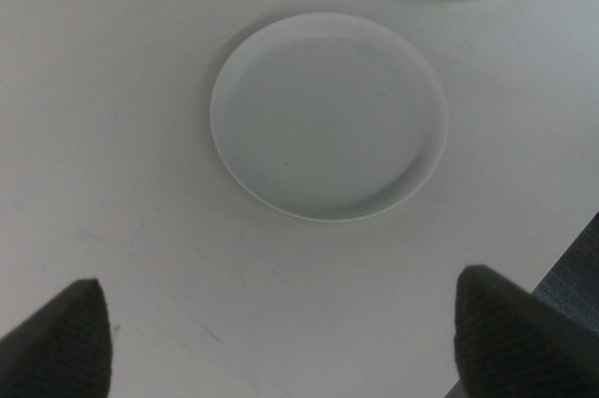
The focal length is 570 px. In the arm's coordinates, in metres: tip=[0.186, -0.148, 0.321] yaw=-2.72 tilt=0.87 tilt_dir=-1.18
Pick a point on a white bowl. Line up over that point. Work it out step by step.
White bowl: pixel (329, 115)
Going straight down, the gripper lands: below the image
Error right in the image ≈ 0.055 m
Error up in the image ≈ 0.232 m
Image right, in the arm's axes = (cos(yaw), sin(yaw)) = (cos(-2.72), sin(-2.72)) = (-0.912, -0.409)
Image up, in the arm's axes = (-sin(yaw), cos(yaw)) = (0.409, -0.912)
Move = error right * image right + error up * image up = 0.055 * (-0.912, -0.409) + 0.232 * (0.409, -0.912) = (0.045, -0.234) m
New position = tip + move = (0.186, -0.148) + (0.045, -0.234) = (0.231, -0.382) m
Length of the move = sqrt(0.045^2 + (-0.234)^2) = 0.238 m
Lined up before the move (within 0.02 m)? 0.238 >= 0.02, so no
